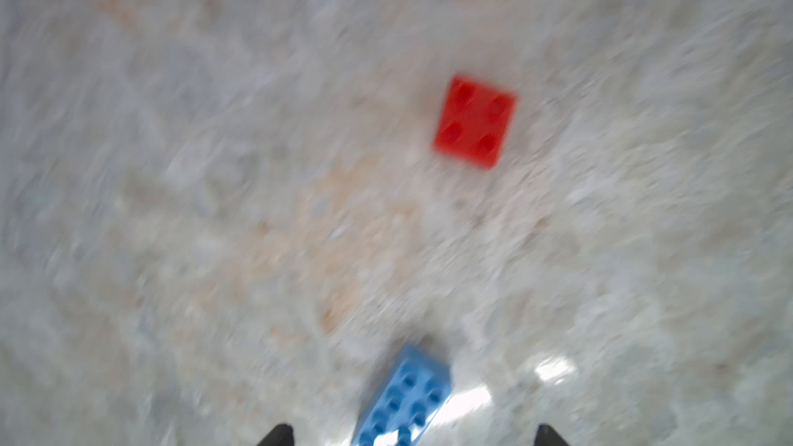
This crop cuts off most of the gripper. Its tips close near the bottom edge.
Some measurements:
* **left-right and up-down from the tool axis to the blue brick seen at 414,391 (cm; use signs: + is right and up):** [-0.4, -5.2]
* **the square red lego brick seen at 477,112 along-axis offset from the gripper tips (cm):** 10.2
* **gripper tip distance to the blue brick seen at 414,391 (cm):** 8.4
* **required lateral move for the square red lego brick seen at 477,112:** right
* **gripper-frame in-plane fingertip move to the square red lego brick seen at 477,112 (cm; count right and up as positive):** [2.6, 7.9]
